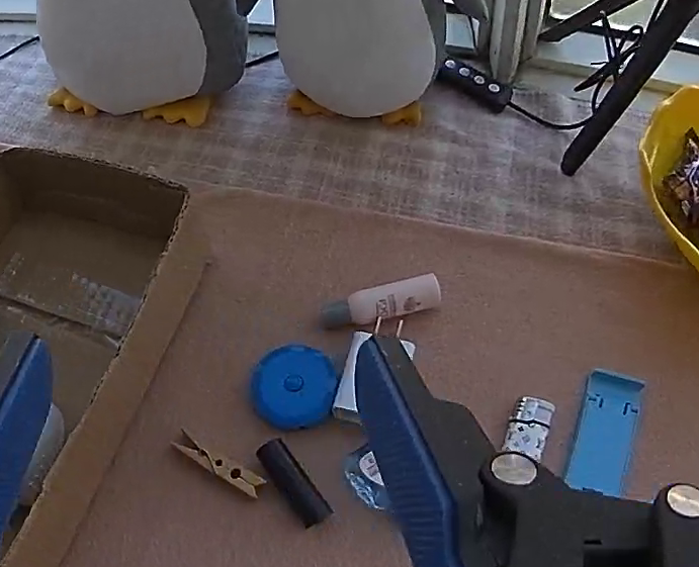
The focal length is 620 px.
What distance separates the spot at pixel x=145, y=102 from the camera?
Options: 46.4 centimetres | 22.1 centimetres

46.4 centimetres

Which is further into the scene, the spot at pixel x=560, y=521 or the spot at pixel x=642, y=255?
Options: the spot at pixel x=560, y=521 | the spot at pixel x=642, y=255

the spot at pixel x=642, y=255

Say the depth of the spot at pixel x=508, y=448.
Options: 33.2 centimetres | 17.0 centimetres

33.2 centimetres

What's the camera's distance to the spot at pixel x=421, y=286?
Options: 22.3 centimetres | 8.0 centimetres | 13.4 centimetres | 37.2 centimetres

37.2 centimetres

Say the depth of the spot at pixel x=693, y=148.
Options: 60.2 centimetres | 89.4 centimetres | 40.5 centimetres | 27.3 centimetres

40.5 centimetres

